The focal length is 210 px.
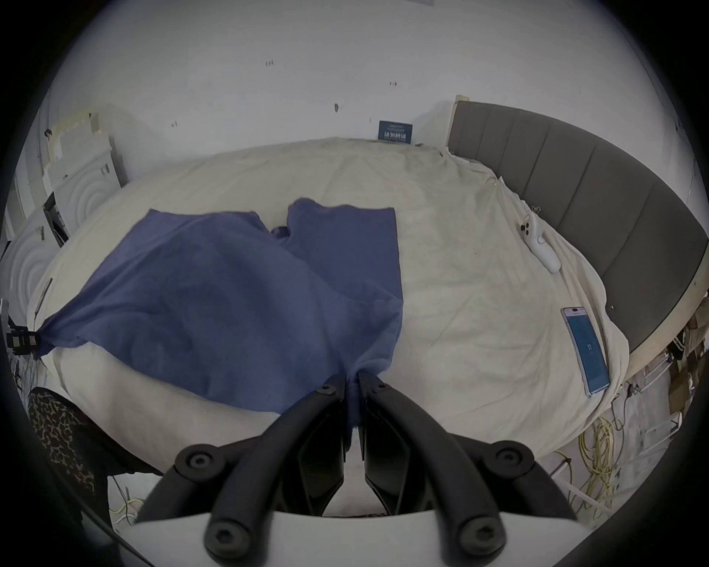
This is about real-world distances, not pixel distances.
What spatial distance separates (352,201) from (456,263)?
0.718 feet

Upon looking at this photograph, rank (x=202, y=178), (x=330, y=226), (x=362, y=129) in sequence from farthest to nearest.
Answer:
(x=362, y=129)
(x=202, y=178)
(x=330, y=226)

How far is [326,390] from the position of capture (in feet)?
0.28

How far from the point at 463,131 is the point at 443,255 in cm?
80.2

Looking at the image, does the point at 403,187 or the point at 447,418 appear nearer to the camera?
the point at 447,418

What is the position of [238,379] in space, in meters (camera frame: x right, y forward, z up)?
(-0.108, 0.162, -0.089)

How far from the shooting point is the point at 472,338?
204mm

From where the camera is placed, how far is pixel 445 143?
35.87 inches

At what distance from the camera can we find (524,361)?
18.3 centimetres

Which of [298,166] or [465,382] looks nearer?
[465,382]

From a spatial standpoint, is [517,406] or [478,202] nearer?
[517,406]

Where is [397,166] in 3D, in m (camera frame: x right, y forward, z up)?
(0.121, 0.527, 0.333)

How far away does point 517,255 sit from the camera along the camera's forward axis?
0.980ft

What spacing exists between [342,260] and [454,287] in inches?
5.77

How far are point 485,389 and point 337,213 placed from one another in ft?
1.01

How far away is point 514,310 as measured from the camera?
0.23 metres

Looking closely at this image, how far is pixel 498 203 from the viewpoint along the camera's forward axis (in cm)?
40.6

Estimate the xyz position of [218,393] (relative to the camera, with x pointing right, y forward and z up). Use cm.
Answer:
(-12.9, 15.3, -10.3)

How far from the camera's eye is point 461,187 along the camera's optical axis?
453 mm

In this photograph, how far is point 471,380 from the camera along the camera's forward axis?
17.5 centimetres

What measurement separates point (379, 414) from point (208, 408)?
186 mm

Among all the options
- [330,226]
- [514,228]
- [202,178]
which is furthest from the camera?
[202,178]

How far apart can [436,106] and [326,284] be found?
1.17 m
